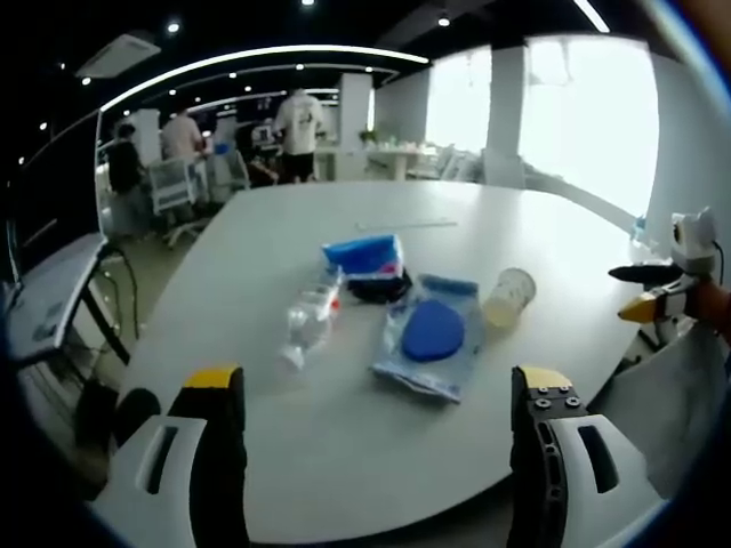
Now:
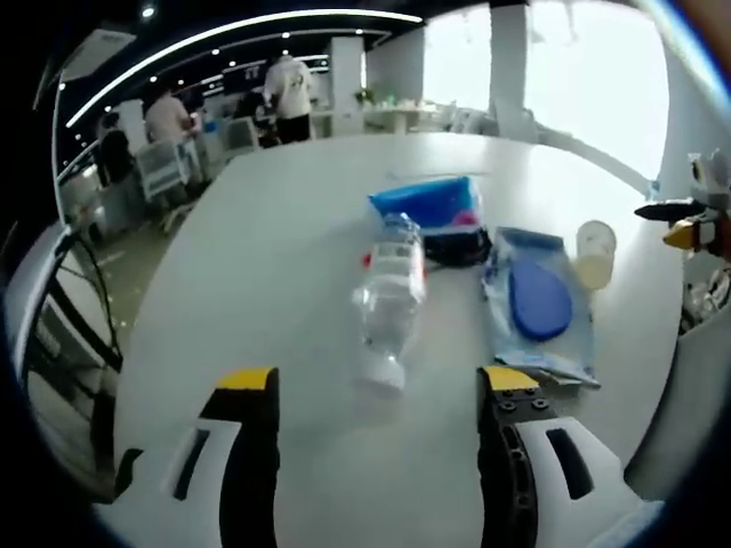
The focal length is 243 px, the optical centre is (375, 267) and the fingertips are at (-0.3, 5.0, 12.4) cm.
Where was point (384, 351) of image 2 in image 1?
[296, 346]
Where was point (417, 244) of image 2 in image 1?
[335, 286]
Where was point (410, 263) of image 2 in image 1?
[324, 298]
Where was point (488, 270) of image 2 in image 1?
[396, 307]
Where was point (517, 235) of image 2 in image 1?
[432, 281]
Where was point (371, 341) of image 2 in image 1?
[292, 341]
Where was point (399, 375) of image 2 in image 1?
[299, 359]
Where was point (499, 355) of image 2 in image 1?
[374, 365]
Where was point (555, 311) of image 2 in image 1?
[441, 341]
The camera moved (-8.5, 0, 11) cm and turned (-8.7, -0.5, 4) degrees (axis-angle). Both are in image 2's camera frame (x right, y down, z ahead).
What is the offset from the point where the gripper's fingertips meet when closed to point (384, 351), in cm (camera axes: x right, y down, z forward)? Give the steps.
Match in image 1: (296, 346)
Lens distortion: too large to triangulate
Depth: about 15.3 cm
Right of the camera: about 0.6 cm
Down from the camera: about 5.6 cm
Offset = (right, down, depth) - fingertips = (0.6, 5.6, 15.3) - (-0.3, 5.0, 12.4) = (0.9, 0.6, 2.9) cm
Between the fingers? no
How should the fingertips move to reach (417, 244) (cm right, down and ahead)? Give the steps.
Match in image 1: (335, 286)
Lens distortion: small
Without the rotation = (335, 286) rotated by (8.7, 0.5, -4) degrees = (337, 252)
Parallax in x = 337 - 417 = -80 px
Pixels from centre = 337 - 375 = -38 px
Depth = (focal length * move right - pixels from centre * move ahead) / parallax = (243 * (-8.5) - (-38) * 11) / (-80) = (-2065.5 - (-418)) / (-80) = -1647.5 / (-80) = 20.6 cm
Right of the camera = (x - centre x) * depth / focal length = (417 - 375) * 20.6 / 243 = 3.6 cm
Down from the camera = (y - centre y) * depth / focal length = (244 - 267) * 20.6 / 243 = -1.9 cm
Offset = (right, down, depth) - fingertips = (3.6, -1.9, 20.6) - (-0.3, 5.0, 12.4) = (3.9, -6.9, 8.2) cm
Between the fingers? no
